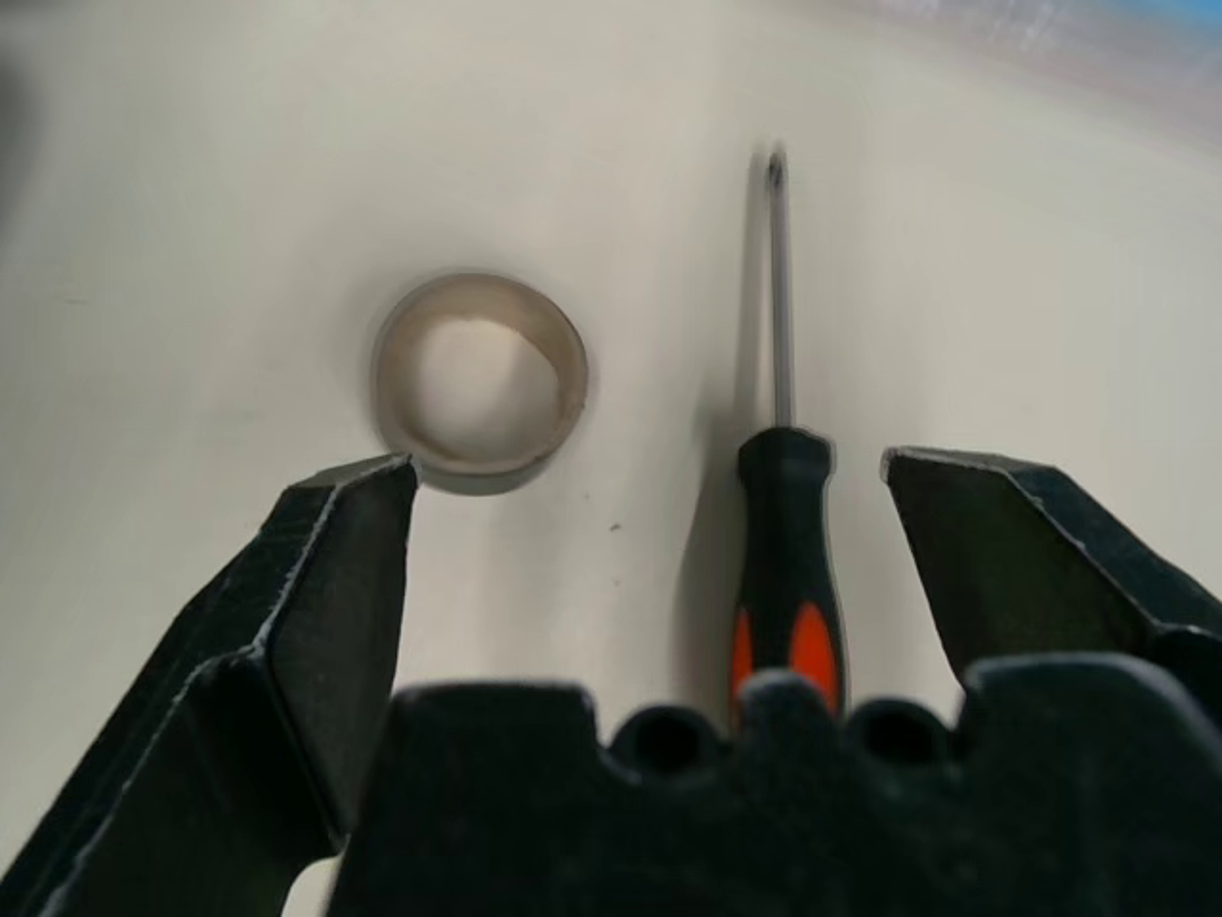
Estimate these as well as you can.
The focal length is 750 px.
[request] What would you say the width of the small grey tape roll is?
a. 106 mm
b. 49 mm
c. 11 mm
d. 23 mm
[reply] b
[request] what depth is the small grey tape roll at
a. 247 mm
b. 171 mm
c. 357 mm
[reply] b
